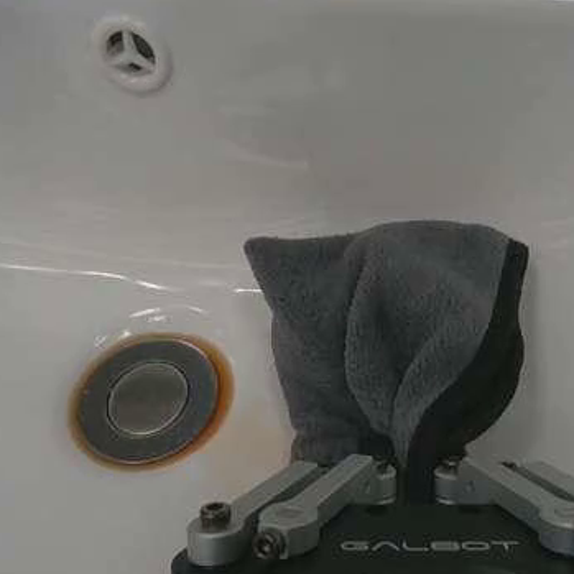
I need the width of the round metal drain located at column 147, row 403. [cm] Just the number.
5.8
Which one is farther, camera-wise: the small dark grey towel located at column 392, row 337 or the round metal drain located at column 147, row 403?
round metal drain
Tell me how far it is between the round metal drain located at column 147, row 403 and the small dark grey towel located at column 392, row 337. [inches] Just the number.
5.2
